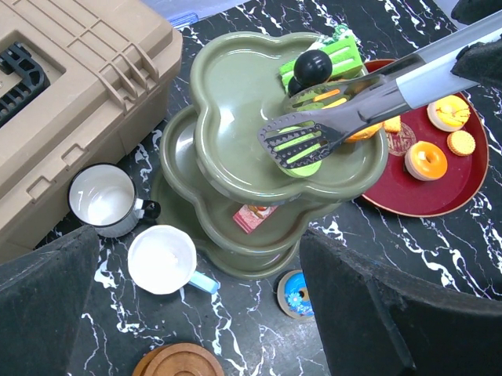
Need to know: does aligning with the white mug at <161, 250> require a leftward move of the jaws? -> Yes
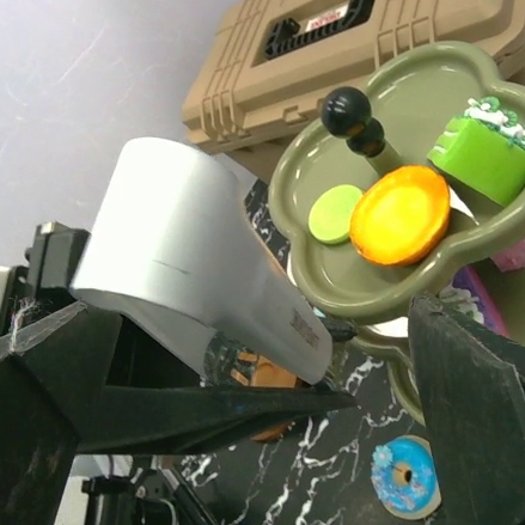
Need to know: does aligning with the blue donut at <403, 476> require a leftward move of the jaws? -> No
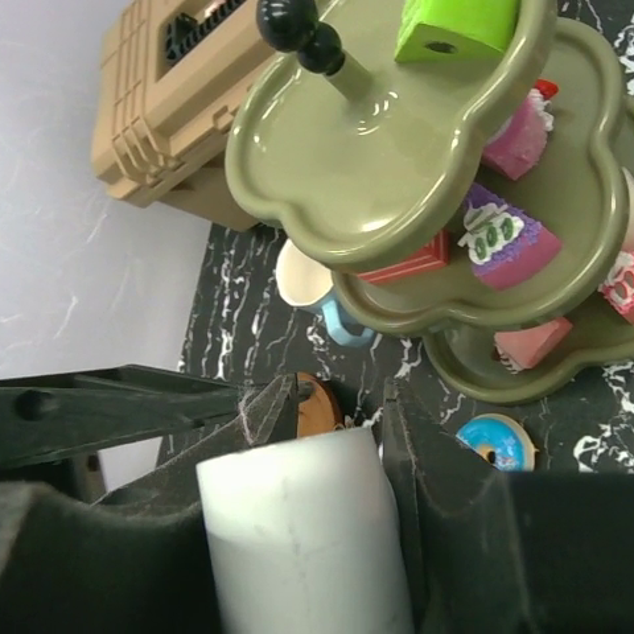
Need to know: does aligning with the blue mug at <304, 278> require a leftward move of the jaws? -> Yes
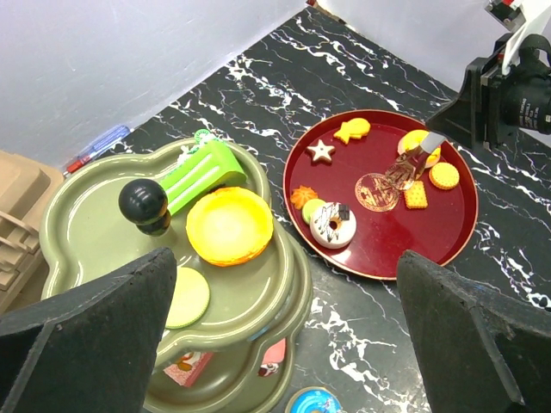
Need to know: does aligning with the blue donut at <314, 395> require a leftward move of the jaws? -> No
